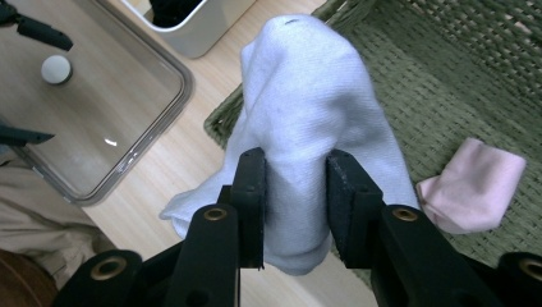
### What is the longest dimension of the pink sock? (in centimetres) Answer in a sentence.
That's around 9.0 cm.

### What's the camera depth reading for the pink sock? (in centimetres) Answer in a sentence.
It's about 25.4 cm away.

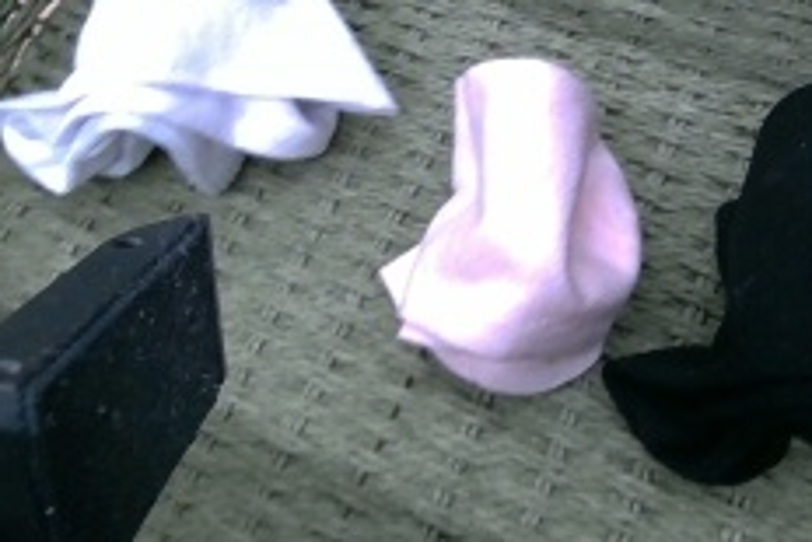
### What's the camera depth reading for the black sock near (x=810, y=271)? (in centimetres) Answer in a sentence.
It's about 17.3 cm away.

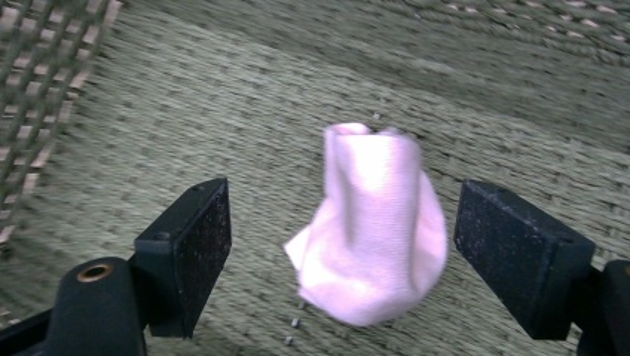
### What's the camera depth reading for the pink cloth? (in centimetres) Answer in a sentence.
It's about 12.0 cm away.

